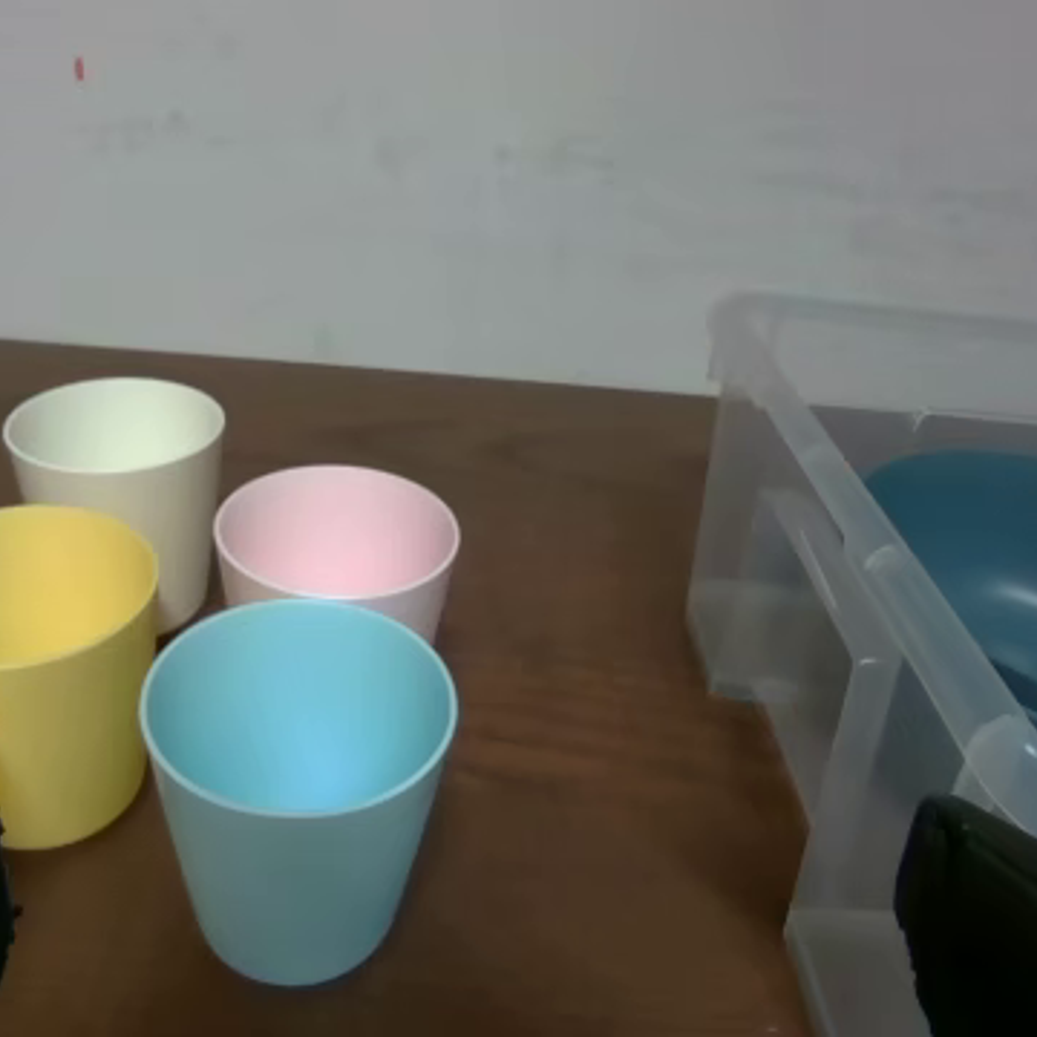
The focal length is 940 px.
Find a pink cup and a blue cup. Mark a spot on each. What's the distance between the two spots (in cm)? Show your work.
Pink cup: at (329, 531), depth ≈ 36.9 cm
Blue cup: at (298, 692), depth ≈ 27.8 cm
Offset in the image plane ≈ 4.7 cm
Depth offset = 36.9 - 27.8 = 9.1 cm
Straight-line distance = √(offset in the image plane² + depth offset²) = √(4.7² + 9.1²) = 10.2 cm
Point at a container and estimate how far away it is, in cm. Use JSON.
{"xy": [885, 361], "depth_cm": 36.3}
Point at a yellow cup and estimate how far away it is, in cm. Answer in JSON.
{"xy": [10, 600], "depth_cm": 31.3}
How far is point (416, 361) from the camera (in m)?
0.601
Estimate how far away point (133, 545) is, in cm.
29.8
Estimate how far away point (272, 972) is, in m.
0.251
